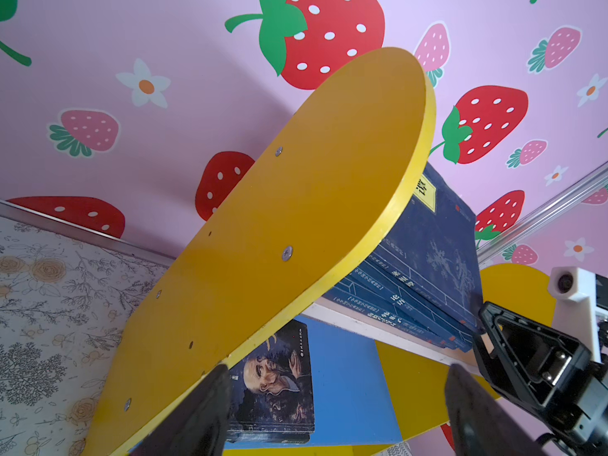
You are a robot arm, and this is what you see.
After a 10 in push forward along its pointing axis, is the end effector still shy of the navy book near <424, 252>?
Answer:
no
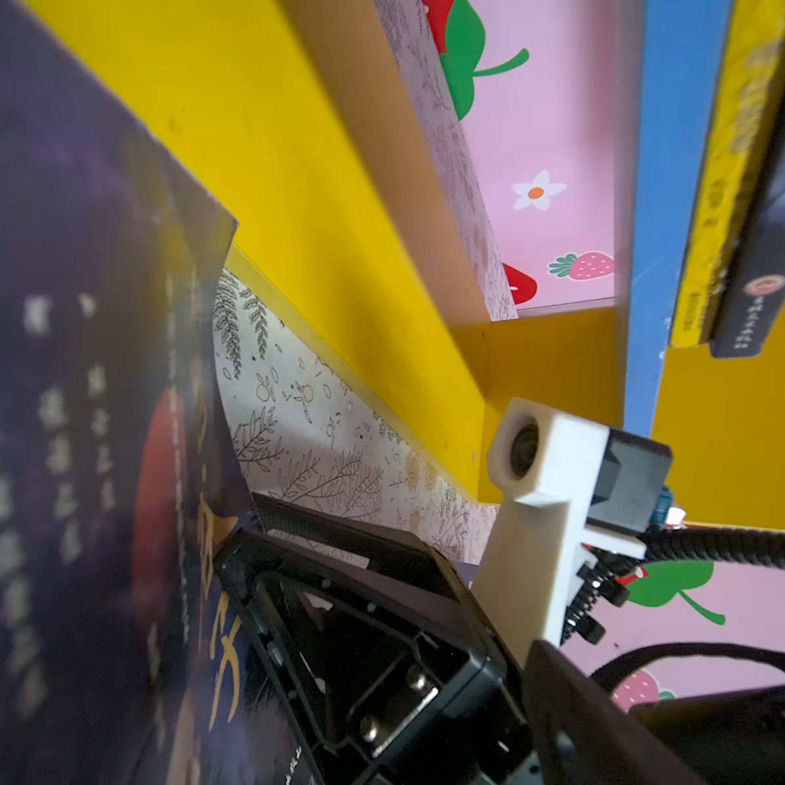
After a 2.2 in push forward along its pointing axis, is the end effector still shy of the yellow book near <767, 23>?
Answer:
no
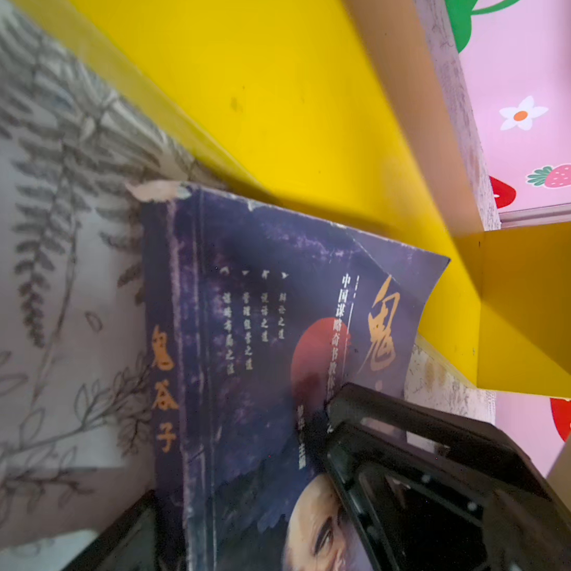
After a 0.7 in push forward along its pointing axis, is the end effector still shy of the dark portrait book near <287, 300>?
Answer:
yes
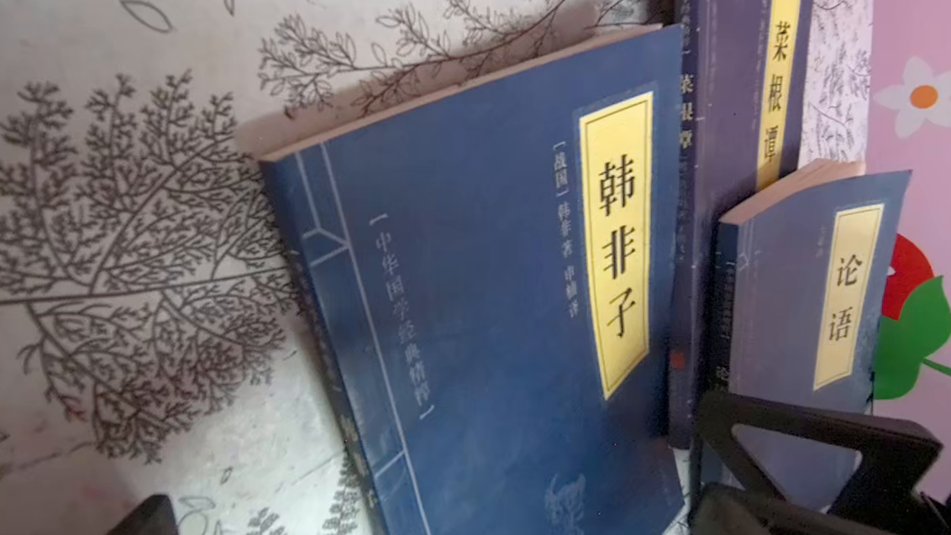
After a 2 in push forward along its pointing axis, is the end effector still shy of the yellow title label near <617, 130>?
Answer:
yes
